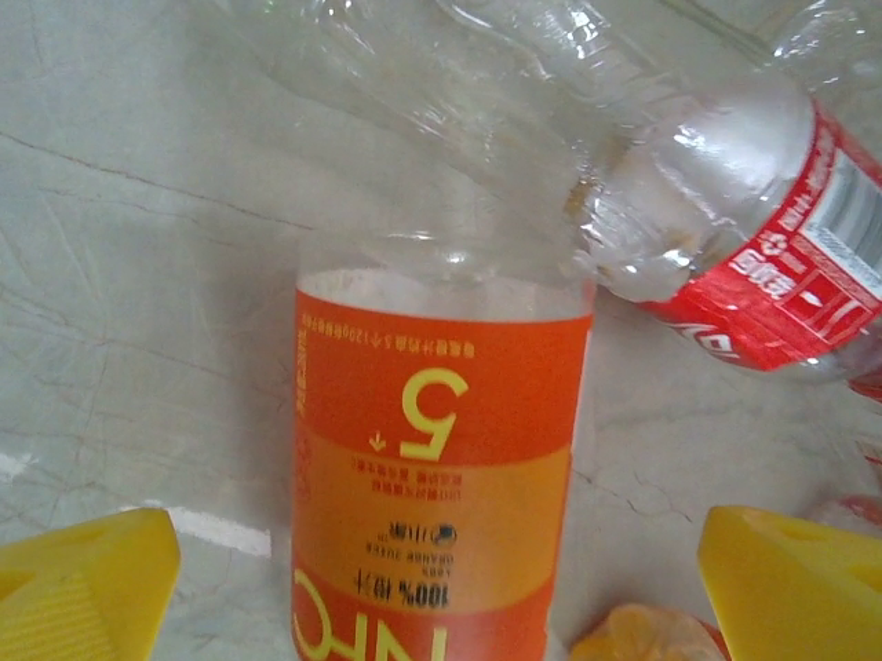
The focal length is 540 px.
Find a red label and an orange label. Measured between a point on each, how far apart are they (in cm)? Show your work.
Red label: at (758, 263), depth ≈ 11.3 cm
Orange label: at (441, 470), depth ≈ 8.6 cm
Offset in the image plane ≈ 7.6 cm
Depth offset = 11.3 - 8.6 = 2.7 cm
Straight-line distance = sqrt(offset in the image plane^2 + depth offset^2) = sqrt(7.6^2 + 2.7^2) = 8.1 cm
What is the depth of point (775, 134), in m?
0.107
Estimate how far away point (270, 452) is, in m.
0.136
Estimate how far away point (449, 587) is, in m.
0.090
